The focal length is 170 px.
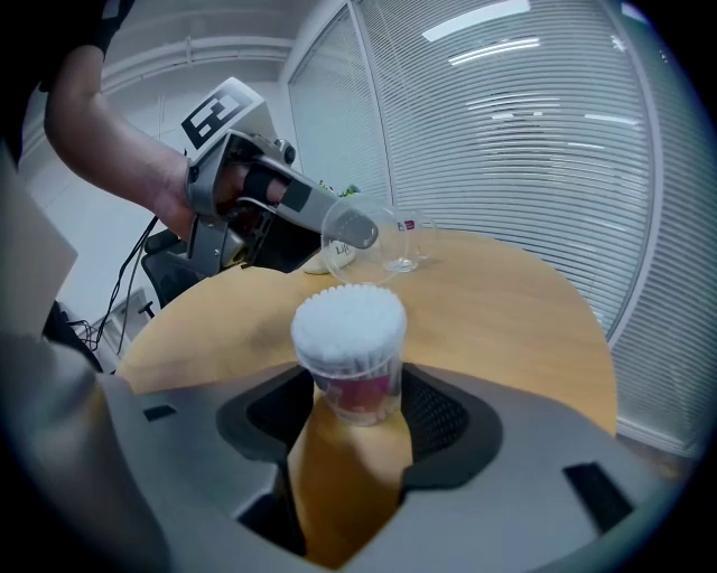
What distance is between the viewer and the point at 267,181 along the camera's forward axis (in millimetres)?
97

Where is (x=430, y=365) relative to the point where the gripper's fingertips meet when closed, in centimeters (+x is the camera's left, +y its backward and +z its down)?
(-6.5, -1.8, 1.5)

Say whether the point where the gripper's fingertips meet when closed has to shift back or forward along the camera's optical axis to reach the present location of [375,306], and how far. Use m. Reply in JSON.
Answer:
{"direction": "back", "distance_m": 0.027}

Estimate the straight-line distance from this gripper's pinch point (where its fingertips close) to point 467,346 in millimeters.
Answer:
108

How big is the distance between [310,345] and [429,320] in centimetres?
14.6

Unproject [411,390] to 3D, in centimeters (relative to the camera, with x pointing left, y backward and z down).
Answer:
(-2.7, -7.6, 5.5)

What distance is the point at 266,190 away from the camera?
0.10 m

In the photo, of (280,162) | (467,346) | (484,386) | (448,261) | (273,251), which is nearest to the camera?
(484,386)

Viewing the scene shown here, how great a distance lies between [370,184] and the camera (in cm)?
92.6

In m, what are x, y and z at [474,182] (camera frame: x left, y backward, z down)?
(-0.442, -0.519, -0.384)

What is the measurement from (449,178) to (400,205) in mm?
297

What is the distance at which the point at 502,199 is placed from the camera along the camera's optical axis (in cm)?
46.5

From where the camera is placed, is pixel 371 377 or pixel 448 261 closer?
pixel 371 377

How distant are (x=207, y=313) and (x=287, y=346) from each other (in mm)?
228

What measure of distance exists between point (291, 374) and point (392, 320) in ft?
0.19

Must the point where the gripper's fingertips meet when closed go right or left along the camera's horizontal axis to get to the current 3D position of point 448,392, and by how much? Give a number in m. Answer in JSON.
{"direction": "right", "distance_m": 0.043}

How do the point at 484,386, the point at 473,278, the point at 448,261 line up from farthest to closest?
the point at 448,261
the point at 473,278
the point at 484,386

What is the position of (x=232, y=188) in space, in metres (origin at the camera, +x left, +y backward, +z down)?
(0.090, -0.094, -0.067)

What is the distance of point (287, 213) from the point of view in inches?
4.13

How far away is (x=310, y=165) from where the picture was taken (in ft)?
4.33

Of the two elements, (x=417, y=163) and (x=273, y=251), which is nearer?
(x=273, y=251)

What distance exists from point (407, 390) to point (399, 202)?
91.6cm

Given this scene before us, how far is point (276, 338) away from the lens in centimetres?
18.0

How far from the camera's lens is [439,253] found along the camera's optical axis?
362 millimetres

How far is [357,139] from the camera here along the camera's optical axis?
0.84 m

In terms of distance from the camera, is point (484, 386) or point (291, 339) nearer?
point (484, 386)
